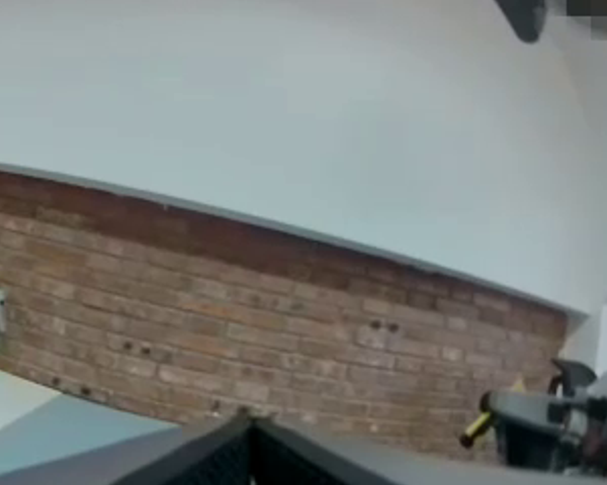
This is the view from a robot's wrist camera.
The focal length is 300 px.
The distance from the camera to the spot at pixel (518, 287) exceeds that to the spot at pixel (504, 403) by 0.809 m.
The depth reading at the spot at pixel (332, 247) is 1.018 m.
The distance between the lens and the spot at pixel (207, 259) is 0.894 m.
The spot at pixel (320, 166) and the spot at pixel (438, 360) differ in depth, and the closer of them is the spot at pixel (320, 166).
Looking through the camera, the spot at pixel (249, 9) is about 0.962 m away.
